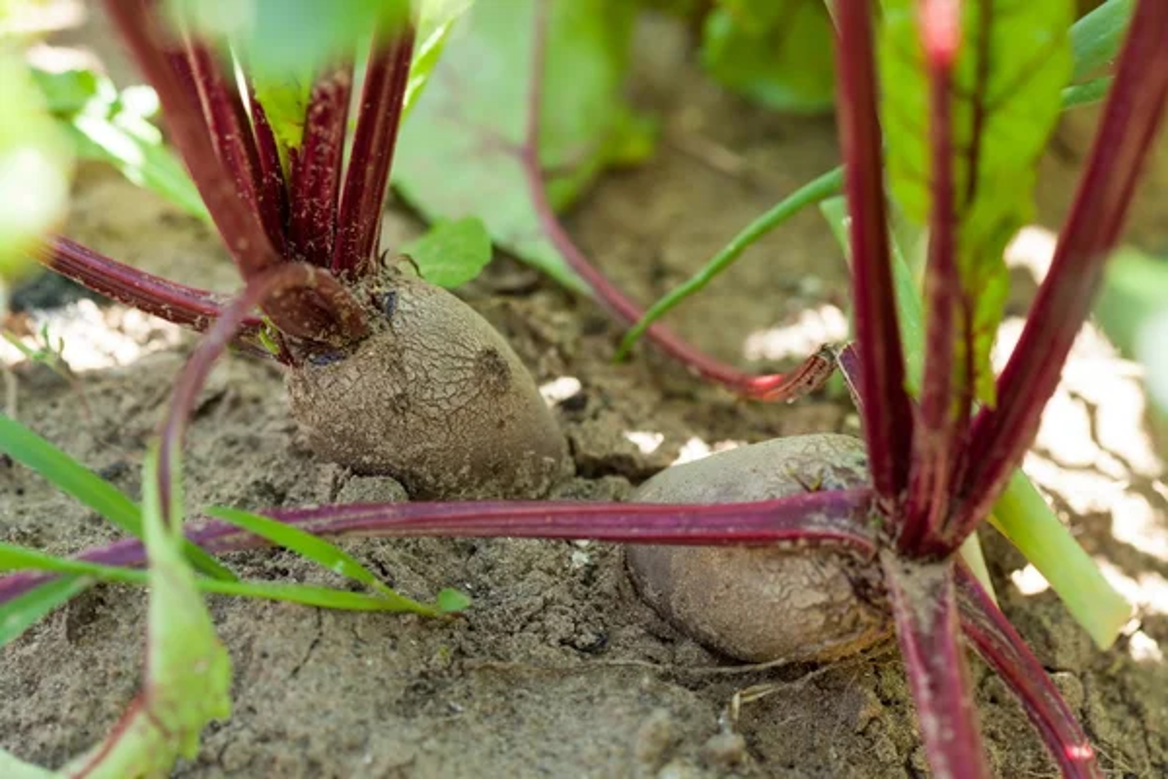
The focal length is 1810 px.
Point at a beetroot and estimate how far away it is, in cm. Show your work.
Position in the image: (431, 402)
Edges: (314, 355), (565, 458)
Size in the image = √((565 − 314)² + (458 − 355)²) = 271 px
Physical size ≈ 6.7 cm
Distance from the camera = focal length × physical size / size in the image = 1810 × 6.7 / 271 = 44.7 cm
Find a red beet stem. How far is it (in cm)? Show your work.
Position in the image: (224, 335)
Edges: (158, 480), (320, 269)
Size in the image = √((320 − 158)² + (480 − 269)²) = 266 px
Physical size ≈ 5.6 cm
Distance from the camera = focal length × physical size / size in the image = 1810 × 5.6 / 266 = 38.1 cm
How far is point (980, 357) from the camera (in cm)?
37.8
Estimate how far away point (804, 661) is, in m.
0.42
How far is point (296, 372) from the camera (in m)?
0.44
